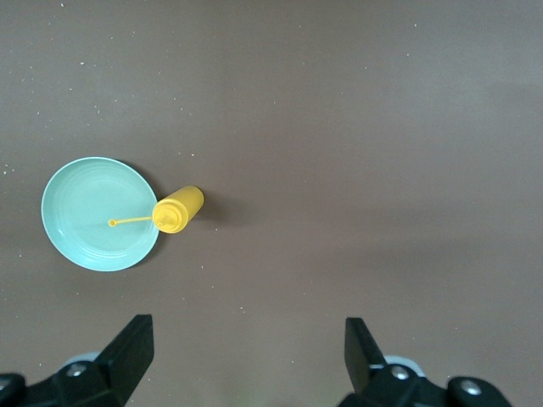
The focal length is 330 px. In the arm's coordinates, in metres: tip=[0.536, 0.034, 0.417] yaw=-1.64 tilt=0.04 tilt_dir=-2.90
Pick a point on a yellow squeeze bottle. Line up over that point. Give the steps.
Yellow squeeze bottle: pixel (176, 209)
Going straight down, the gripper lands at: (261, 201)
Gap right in the image ≈ -0.109 m
Gap up in the image ≈ 0.013 m (as if seen from straight overhead; perspective puts the point's pixel below the landing spot)
Image right, in the arm's axes = (cos(yaw), sin(yaw)) = (cos(-1.64), sin(-1.64)) = (-0.069, -0.998)
Image up, in the arm's axes = (-sin(yaw), cos(yaw)) = (0.998, -0.069)
Move = gap right * image right + gap up * image up = -0.109 * (-0.069, -0.998) + 0.013 * (0.998, -0.069) = (0.020, 0.108) m
Target = tip + move = (0.536, 0.034) + (0.020, 0.108) = (0.556, 0.142) m
Length of the move = sqrt(0.020^2 + 0.108^2) = 0.110 m
Lined up before the move (within 0.02 m)? 0.110 >= 0.02, so no
